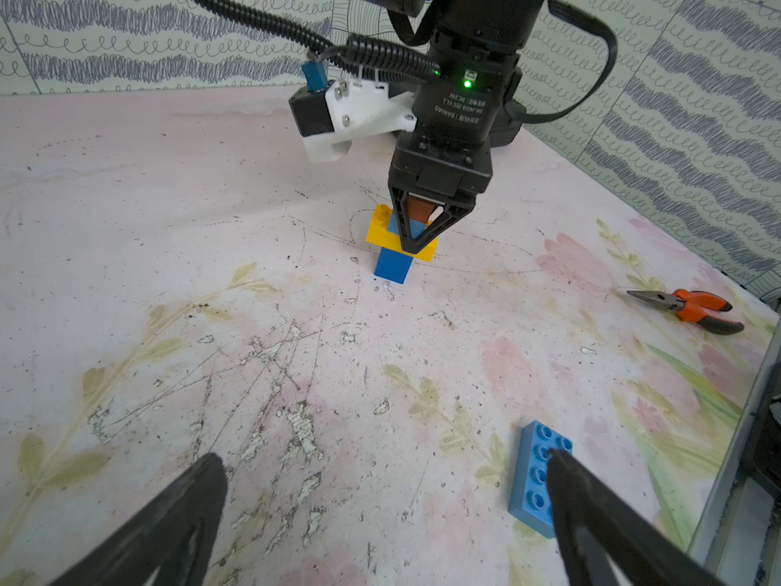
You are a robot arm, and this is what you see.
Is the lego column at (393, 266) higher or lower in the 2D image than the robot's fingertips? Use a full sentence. The lego column at (393, 266) is higher in the 2D image.
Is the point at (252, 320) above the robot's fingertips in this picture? Yes.
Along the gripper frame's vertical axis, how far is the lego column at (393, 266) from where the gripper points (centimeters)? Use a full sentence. The up/down move of the end effector in its own frame that lines it up with the lego column at (393, 266) is 4.4 cm down.
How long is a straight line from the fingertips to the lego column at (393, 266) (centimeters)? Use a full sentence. The gap between the jaw tips and the lego column at (393, 266) is about 24.0 cm.
